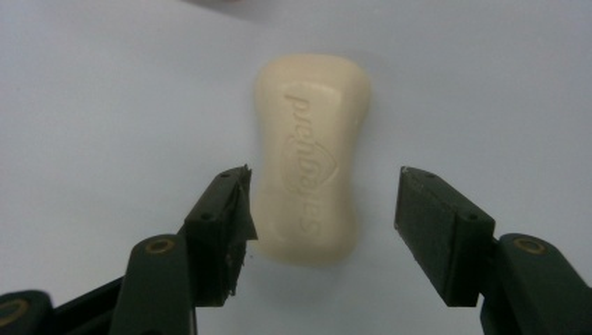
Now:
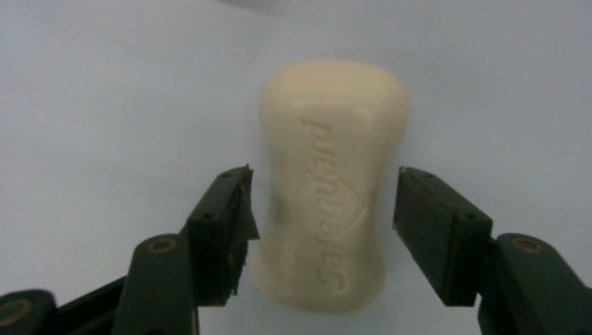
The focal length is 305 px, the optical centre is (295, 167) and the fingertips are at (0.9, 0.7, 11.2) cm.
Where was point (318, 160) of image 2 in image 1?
[299, 127]
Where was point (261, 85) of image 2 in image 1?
[253, 79]
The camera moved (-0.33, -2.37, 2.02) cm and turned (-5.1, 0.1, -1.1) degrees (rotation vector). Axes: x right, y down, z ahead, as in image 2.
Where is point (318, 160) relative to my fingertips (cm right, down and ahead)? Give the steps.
In image 1: (299, 127)
Lens distortion: small
With the camera's turn undone = (299, 127) rotated by (5.1, -0.1, 1.1) degrees = (300, 99)
Shift in y = 99 - 160 = -61 px
Pixels from centre = 99 - 167 = -68 px
Depth = (focal length * move down - pixels from centre * move ahead) / shift = (305 * (-2.37) - (-68) * 2.02) / (-61) = (-722.85 - (-137.36)) / (-61) = -585.49 / (-61) = 9.6 cm
Right of the camera = (x - centre x) * depth / focal length = (318 - 295) * 9.6 / 305 = 0.7 cm
Down from the camera = (y - centre y) * depth / focal length = (160 - 167) * 9.6 / 305 = -0.2 cm
From the fingertips = (right, down, depth) - fingertips = (0.7, -0.2, 9.6) - (0.9, 0.7, 11.2) = (-0.2, -0.9, -1.6) cm
Between the fingers? maybe
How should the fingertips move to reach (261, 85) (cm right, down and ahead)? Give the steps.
In image 1: (253, 79)
Lens distortion: small
With the camera's turn undone = (253, 79) rotated by (5.1, -0.1, 1.1) degrees = (253, 48)
Shift in y = 48 - 85 = -37 px
Pixels from centre = 48 - 167 = -119 px
Depth = (focal length * move down - pixels from centre * move ahead) / shift = (305 * (-2.37) - (-119) * 2.02) / (-37) = (-722.85 - (-240.38)) / (-37) = -482.47 / (-37) = 13.0 cm
Right of the camera = (x - centre x) * depth / focal length = (261 - 295) * 13.0 / 305 = -1.4 cm
Down from the camera = (y - centre y) * depth / focal length = (85 - 167) * 13.0 / 305 = -3.5 cm
From the fingertips = (right, down, depth) - fingertips = (-1.4, -3.5, 13.0) - (0.9, 0.7, 11.2) = (-2.3, -4.2, 1.8) cm
Between the fingers? no
